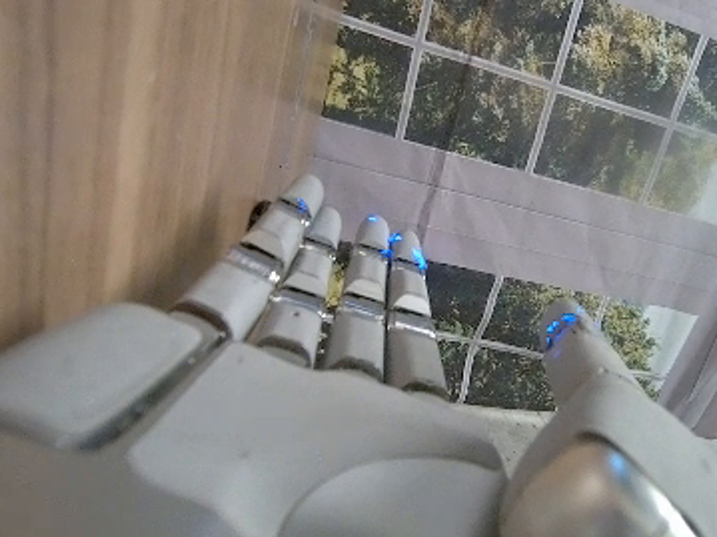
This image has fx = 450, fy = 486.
Is the surface at (38, 34) nearer to the point the photo was taken from than the surface at (470, 22)? -> yep
Less than 36 in from the camera: is that where the surface at (590, 256) is? -> yep
Work out how far the surface at (42, 162) is from the camera's viewpoint. -> 3.2 in
Compute the depth of the surface at (270, 28) in camera coordinates. -> 8.6 in
The surface at (498, 380) nearer to the lens than the surface at (32, 258)? -> nope
how far the surface at (32, 258) from the surface at (470, 22) -> 23.4 in
Roughly how far is the surface at (498, 380) from the surface at (42, 162) in the actual scene? -> 29.8 in
Distance of the surface at (590, 256) relative to the surface at (38, 34)? -> 28.5 in
